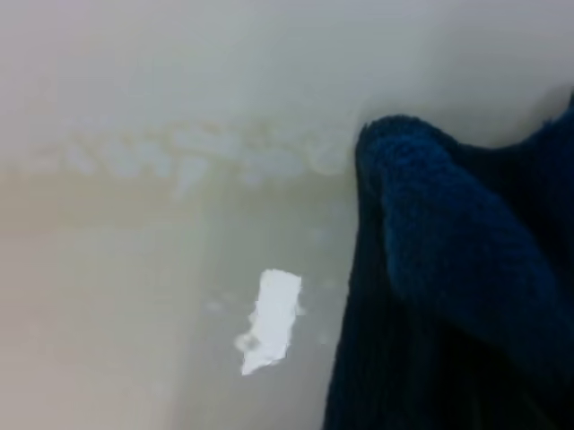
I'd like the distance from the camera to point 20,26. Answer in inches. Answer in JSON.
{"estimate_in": 5.9}
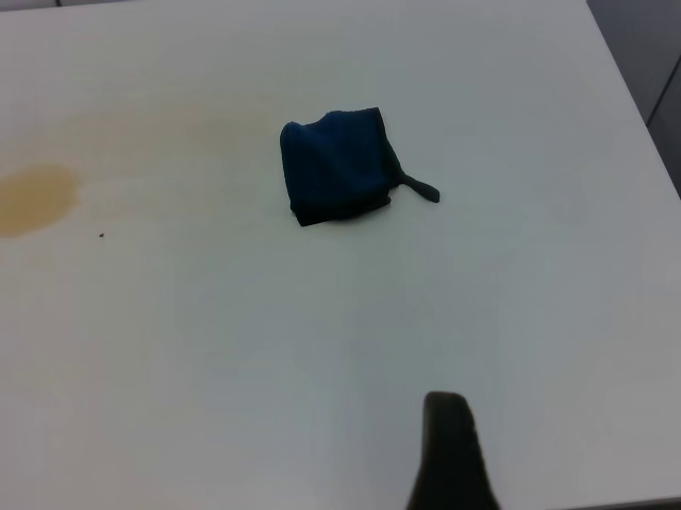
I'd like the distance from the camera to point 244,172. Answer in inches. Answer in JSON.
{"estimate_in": 24.5}
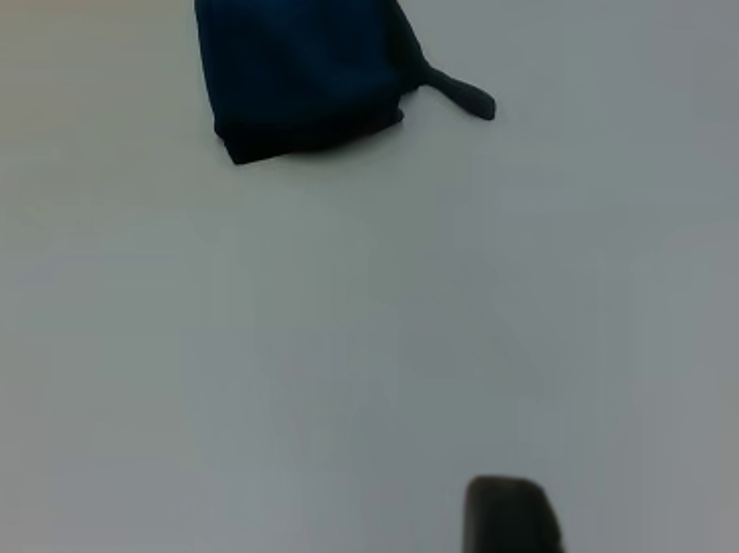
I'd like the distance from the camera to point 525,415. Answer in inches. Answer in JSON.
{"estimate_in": 20.4}
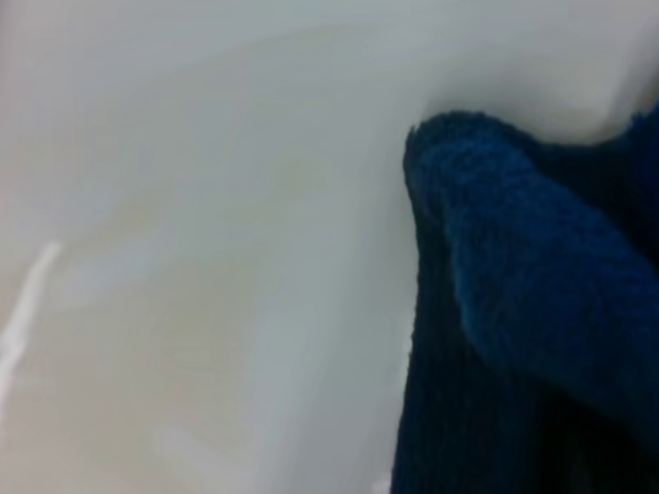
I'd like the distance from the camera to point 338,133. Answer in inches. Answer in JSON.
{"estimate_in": 5.5}
